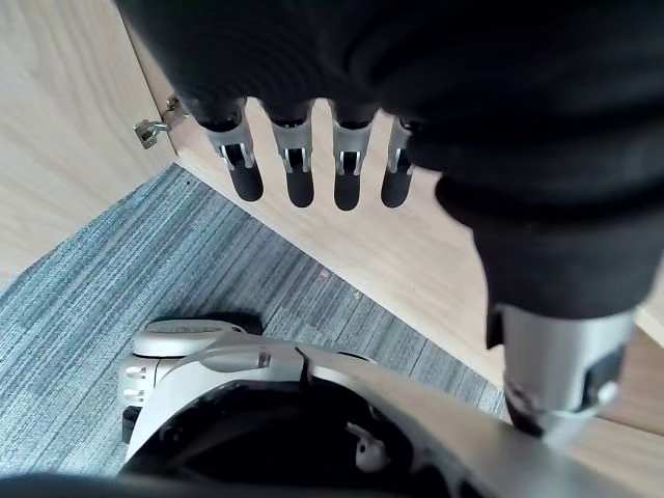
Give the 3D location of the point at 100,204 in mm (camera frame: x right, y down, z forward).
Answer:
(-370, -83, 484)

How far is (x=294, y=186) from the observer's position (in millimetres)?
167

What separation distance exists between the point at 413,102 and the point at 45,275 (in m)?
0.680

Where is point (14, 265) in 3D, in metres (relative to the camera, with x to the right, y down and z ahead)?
(-0.457, 0.008, 0.437)

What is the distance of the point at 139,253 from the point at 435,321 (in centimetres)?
57.1

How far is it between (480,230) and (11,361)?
2.332 feet

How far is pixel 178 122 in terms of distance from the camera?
0.476m

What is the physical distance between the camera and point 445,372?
2.269 ft

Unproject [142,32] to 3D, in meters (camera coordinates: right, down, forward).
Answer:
(-0.036, -0.041, 0.057)

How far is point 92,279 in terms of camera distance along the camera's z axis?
532 millimetres

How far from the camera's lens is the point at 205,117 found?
0.297 feet

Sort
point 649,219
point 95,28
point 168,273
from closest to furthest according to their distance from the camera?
point 649,219 → point 95,28 → point 168,273

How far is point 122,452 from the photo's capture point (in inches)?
20.16

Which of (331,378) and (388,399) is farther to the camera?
(331,378)

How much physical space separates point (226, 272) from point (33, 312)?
29.8cm

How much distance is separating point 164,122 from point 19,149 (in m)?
0.175

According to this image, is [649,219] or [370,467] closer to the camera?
[649,219]

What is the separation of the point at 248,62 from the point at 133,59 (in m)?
0.375

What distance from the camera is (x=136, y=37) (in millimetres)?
314

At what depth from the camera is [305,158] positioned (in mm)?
152

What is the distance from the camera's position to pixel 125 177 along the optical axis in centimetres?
47.8

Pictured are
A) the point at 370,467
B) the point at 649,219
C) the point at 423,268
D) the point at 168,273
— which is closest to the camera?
the point at 649,219

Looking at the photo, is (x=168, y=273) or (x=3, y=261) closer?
(x=3, y=261)
